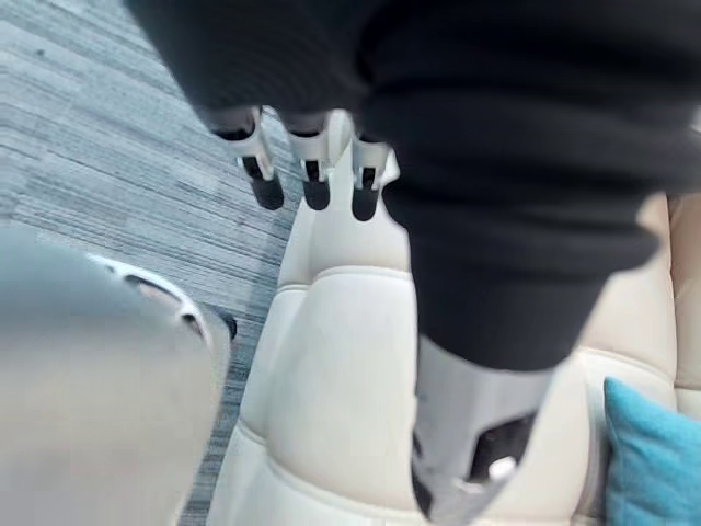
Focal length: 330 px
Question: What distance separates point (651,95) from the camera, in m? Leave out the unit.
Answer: 0.039

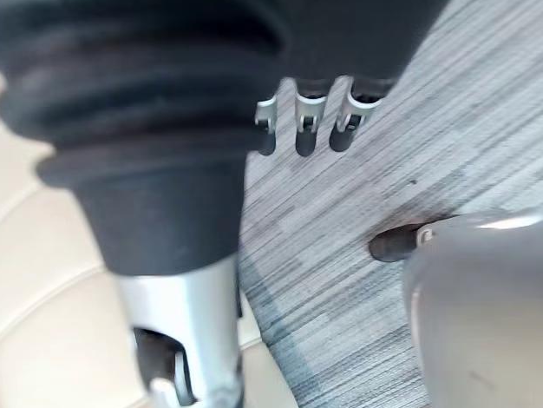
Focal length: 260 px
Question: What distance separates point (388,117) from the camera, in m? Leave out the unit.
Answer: 0.564

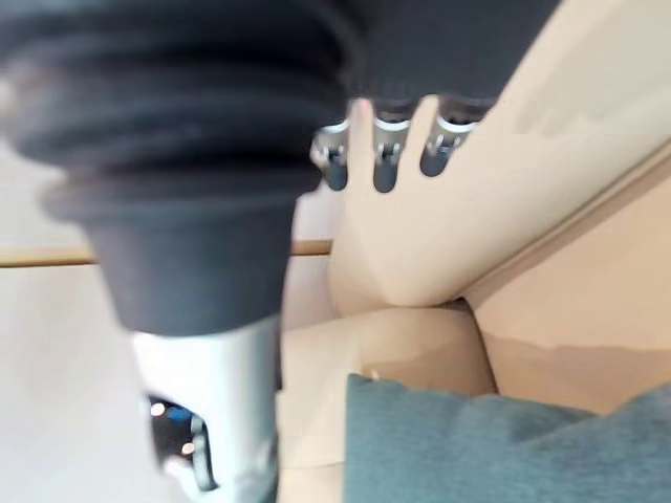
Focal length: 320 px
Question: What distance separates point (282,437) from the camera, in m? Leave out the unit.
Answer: 0.499

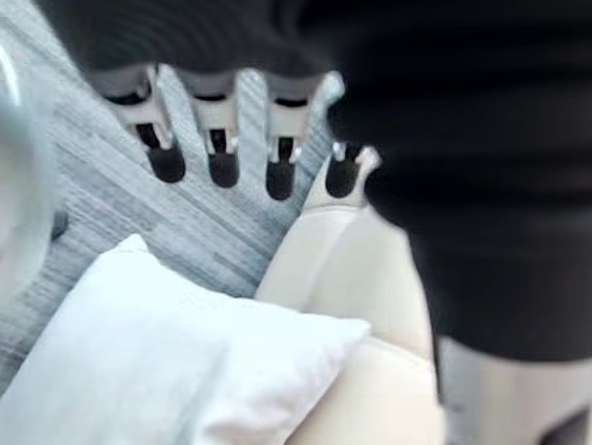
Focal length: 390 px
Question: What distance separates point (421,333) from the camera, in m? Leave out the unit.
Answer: 0.345

